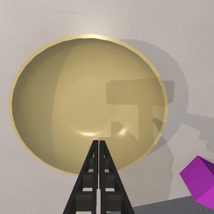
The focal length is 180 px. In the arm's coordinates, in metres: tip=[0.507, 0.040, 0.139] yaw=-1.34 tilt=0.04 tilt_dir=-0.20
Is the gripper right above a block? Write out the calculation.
Block: at (213, 186)
Going straight down, the gripper lands at: (97, 97)
Gap right in the image: about 0.144 m
Gap up in the image: about -0.099 m
Image right, in the arm's axes = (cos(yaw), sin(yaw)) = (cos(-1.34), sin(-1.34)) = (0.229, -0.973)
Image up, in the arm's axes = (-sin(yaw), cos(yaw)) = (0.973, 0.229)
Move = gap right * image right + gap up * image up = 0.144 * (0.229, -0.973) + (-0.099) * (0.973, 0.229) = (-0.063, -0.163) m
New position = tip + move = (0.507, 0.040) + (-0.063, -0.163) = (0.444, -0.123) m
Distance to move = sqrt((-0.063)^2 + (-0.163)^2) = 0.175 m
Lined up (within 0.02 m)? 0.175 >= 0.02, so no
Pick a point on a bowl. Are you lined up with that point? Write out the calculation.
Bowl: at (87, 102)
Going straight down, the gripper lands at: (97, 97)
Gap right in the image: about -0.012 m
Gap up in the image: about -0.007 m
Image right, in the arm's axes = (cos(yaw), sin(yaw)) = (cos(-1.34), sin(-1.34)) = (0.229, -0.973)
Image up, in the arm's axes = (-sin(yaw), cos(yaw)) = (0.973, 0.229)
Move = gap right * image right + gap up * image up = -0.012 * (0.229, -0.973) + (-0.007) * (0.973, 0.229) = (-0.010, 0.010) m
New position = tip + move = (0.507, 0.040) + (-0.010, 0.010) = (0.497, 0.050) m
Distance to move = sqrt((-0.010)^2 + 0.010^2) = 0.014 m
Lined up (within 0.02 m)? 0.014 < 0.02, so yes
